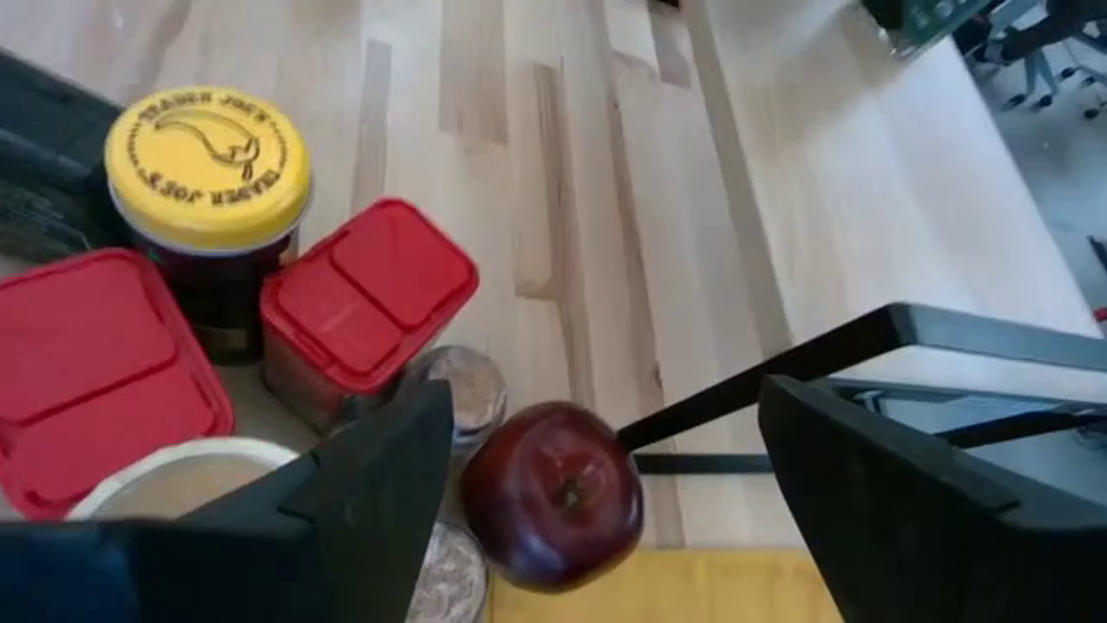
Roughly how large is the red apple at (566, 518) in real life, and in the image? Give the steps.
Real span: about 6.1 cm
Edges: (507, 422), (600, 574)
Span in pixels = sqrt((600 - 507)^2 + (574 - 422)^2) = 178 px
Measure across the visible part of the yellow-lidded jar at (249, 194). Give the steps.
Real span: about 5.0 cm
Edges: (152, 259), (308, 156)
Span in pixels = sqrt((308 - 152)^2 + (259 - 156)^2) = 187 px
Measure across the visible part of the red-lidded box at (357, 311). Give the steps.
Real span: about 4.6 cm
Edges: (299, 260), (409, 358)
Span in pixels = sqrt((409 - 299)^2 + (358 - 260)^2) = 147 px
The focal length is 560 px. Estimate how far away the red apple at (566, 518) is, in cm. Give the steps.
Depth = focal length * real span / span in pixels = 560 * 6.1 / 178 = 19.2 cm
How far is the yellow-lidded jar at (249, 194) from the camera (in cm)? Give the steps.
Depth = focal length * real span / span in pixels = 560 * 5.0 / 187 = 15.0 cm
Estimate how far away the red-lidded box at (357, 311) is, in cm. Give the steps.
Depth = focal length * real span / span in pixels = 560 * 4.6 / 147 = 17.5 cm
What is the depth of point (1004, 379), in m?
0.20
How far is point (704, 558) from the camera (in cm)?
28.0
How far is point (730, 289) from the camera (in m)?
0.37
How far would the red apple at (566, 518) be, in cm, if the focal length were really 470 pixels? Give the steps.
Depth = focal length * real span / span in pixels = 470 * 6.1 / 178 = 16.1 cm
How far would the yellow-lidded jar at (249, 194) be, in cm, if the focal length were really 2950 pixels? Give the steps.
Depth = focal length * real span / span in pixels = 2950 * 5.0 / 187 = 78.9 cm
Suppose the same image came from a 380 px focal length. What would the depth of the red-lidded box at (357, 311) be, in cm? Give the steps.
Depth = focal length * real span / span in pixels = 380 * 4.6 / 147 = 11.9 cm
